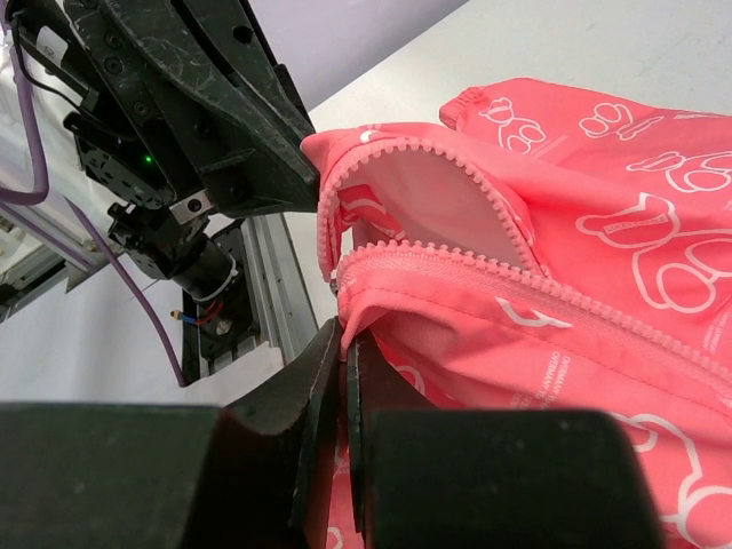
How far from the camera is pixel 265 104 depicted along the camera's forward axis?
16.6 cm

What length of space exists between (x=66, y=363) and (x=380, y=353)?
2.178 ft

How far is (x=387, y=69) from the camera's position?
679 millimetres

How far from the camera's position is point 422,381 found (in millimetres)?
148

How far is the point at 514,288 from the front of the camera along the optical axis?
13.4cm

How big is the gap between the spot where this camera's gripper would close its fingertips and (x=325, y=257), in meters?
0.03

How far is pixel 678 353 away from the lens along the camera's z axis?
0.15m

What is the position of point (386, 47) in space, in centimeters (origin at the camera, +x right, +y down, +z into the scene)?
(3.2, -38.1, 72.6)

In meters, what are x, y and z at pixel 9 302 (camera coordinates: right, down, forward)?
(-0.693, 0.041, 0.861)

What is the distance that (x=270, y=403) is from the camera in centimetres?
7.9

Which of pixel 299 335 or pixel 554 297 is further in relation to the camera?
pixel 299 335

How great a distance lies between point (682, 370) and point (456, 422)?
6.31 inches

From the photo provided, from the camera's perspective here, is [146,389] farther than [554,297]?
Yes

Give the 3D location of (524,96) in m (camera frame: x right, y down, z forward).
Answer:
(0.149, -0.174, 0.420)

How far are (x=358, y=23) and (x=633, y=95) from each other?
44.9cm

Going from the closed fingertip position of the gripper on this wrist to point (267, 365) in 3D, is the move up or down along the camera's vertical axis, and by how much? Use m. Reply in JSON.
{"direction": "down", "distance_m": 0.062}

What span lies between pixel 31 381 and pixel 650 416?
761 millimetres

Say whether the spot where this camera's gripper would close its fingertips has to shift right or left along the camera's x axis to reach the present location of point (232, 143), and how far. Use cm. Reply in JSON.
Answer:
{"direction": "left", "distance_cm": 5.0}

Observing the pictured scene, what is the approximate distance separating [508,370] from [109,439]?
0.13 metres

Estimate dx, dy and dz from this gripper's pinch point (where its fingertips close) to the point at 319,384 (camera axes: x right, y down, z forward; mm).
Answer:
(-3, 4, -60)

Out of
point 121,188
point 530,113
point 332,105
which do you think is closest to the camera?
point 121,188

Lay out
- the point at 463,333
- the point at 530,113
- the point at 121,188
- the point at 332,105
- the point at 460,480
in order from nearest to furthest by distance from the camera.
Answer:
the point at 460,480 < the point at 463,333 < the point at 121,188 < the point at 530,113 < the point at 332,105

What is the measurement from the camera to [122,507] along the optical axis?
0.03m

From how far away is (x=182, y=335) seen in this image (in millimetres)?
511

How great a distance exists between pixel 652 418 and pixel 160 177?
1.025 feet

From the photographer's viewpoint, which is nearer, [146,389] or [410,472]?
[410,472]

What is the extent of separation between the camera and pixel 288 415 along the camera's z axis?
0.07 meters
